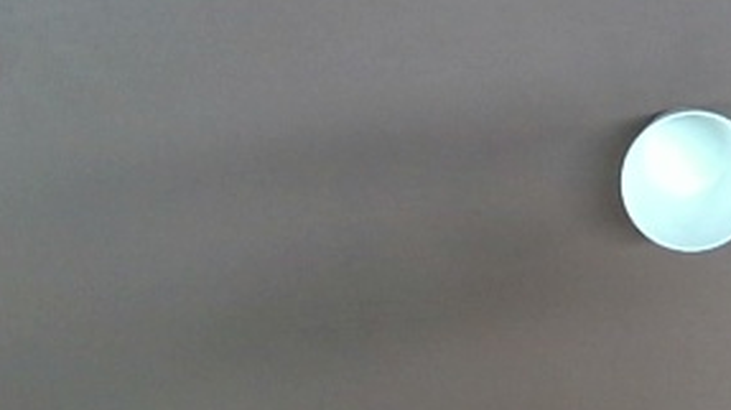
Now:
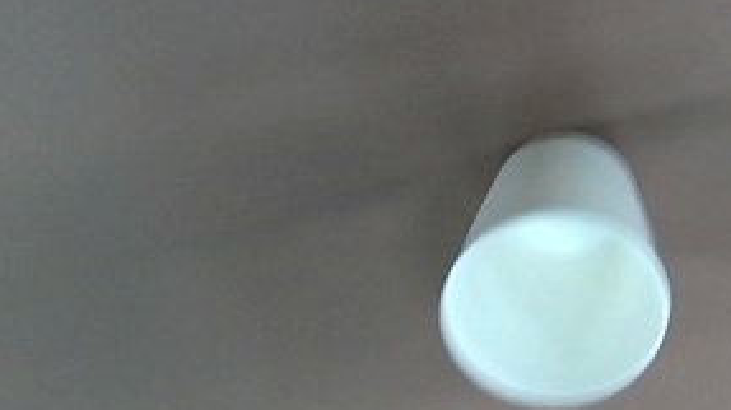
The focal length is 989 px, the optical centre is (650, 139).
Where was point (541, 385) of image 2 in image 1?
[671, 238]
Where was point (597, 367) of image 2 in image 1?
[708, 232]
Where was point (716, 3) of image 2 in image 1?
out of view
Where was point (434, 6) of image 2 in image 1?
[626, 10]
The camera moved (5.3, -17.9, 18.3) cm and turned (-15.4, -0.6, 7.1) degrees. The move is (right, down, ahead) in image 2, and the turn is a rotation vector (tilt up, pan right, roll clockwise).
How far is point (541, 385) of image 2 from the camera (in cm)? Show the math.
In image 1: (671, 238)
Lens distortion: small
Without the rotation = (671, 238) rotated by (15.4, 0.6, -7.1) degrees = (677, -33)
Shift in y = -33 - 385 = -418 px
Pixels from centre = -33 - 139 = -172 px
Depth = (focal length × move down - pixels from centre × move ahead) / shift = (989 × (-17.9) - (-172) × 18.3) / (-418) = (-17703.1 - (-3147.6)) / (-418) = -14555.5 / (-418) = 34.8 cm
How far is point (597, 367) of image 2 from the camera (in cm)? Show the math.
In image 1: (708, 232)
Lens distortion: small
Without the rotation = (708, 232) rotated by (15.4, 0.6, -7.1) degrees = (714, -44)
Shift in y = -44 - 367 = -411 px
Pixels from centre = -44 - 139 = -183 px
Depth = (focal length × move down - pixels from centre × move ahead) / shift = (989 × (-17.9) - (-183) × 18.3) / (-411) = (-17703.1 - (-3348.9)) / (-411) = -14354.2 / (-411) = 34.9 cm
